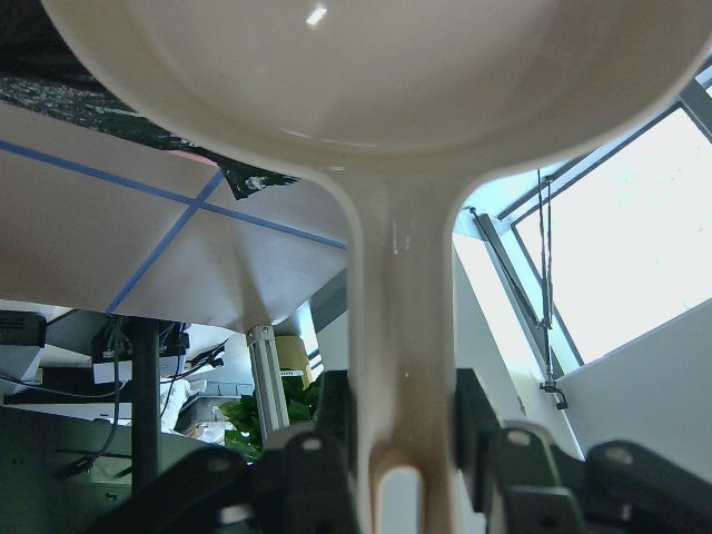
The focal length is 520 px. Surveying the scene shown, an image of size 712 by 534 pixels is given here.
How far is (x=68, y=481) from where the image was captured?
0.67m

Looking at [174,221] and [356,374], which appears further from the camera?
[174,221]

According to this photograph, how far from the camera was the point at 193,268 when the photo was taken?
627mm

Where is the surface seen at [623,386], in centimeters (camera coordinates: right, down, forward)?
(80.7, 37.8, 162.5)

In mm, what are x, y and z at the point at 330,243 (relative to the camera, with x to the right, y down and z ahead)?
(-43, -28, 655)

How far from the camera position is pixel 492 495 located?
101 millimetres

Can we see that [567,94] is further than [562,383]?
No

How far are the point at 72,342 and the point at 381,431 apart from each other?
31.84 inches

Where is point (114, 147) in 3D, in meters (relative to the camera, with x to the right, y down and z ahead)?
(-0.218, -0.102, 0.450)

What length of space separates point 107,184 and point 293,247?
22.6 cm

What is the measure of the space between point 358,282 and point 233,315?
2.037ft

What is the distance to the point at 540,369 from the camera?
1.81 m

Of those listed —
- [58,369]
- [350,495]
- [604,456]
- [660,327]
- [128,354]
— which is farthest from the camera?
[660,327]

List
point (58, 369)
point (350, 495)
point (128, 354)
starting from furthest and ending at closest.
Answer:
point (58, 369), point (128, 354), point (350, 495)

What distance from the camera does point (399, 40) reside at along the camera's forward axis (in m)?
0.20

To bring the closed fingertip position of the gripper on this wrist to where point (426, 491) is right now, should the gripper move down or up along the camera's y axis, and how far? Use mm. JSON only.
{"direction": "down", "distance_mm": 24}

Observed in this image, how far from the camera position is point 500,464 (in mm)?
100

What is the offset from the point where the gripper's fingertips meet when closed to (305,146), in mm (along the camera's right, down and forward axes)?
(-34, -84, 37)

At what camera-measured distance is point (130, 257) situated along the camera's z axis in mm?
579

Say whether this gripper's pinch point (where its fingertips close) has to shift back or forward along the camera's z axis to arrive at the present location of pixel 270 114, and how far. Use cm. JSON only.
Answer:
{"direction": "forward", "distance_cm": 4.6}

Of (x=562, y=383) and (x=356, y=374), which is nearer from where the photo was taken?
(x=356, y=374)

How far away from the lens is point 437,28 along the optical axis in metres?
0.20

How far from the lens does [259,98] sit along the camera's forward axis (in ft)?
0.67

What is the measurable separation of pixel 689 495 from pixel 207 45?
0.20 meters

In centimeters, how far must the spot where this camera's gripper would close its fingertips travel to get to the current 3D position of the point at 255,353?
64.5

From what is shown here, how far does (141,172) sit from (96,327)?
16.24 inches

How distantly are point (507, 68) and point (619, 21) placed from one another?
43mm
